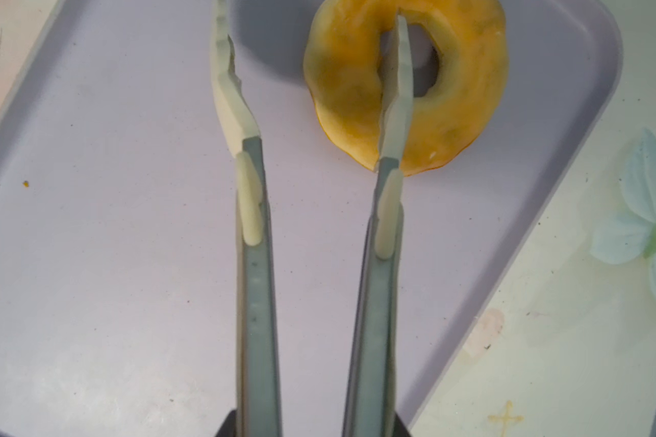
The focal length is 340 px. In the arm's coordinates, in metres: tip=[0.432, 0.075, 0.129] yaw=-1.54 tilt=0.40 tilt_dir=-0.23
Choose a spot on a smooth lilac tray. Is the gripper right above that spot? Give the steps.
Smooth lilac tray: at (74, 280)
Where the gripper would land: (283, 304)
Error right in the picture ≈ -0.115 m
Error up in the picture ≈ 0.018 m
Picture right, in the arm's axes = (cos(yaw), sin(yaw)) = (cos(-1.54), sin(-1.54)) = (0.031, -1.000)
Picture up, in the arm's axes = (-sin(yaw), cos(yaw)) = (1.000, 0.031)
Move = error right · picture right + error up · picture up = -0.115 · (0.031, -1.000) + 0.018 · (1.000, 0.031) = (0.014, 0.116) m
Goal = tip + move = (0.432, 0.075) + (0.014, 0.116) = (0.446, 0.191) m
Length of the move = √(0.014² + 0.116²) = 0.117 m
Lined up (within 0.02 m)? 0.117 ≥ 0.02, so no
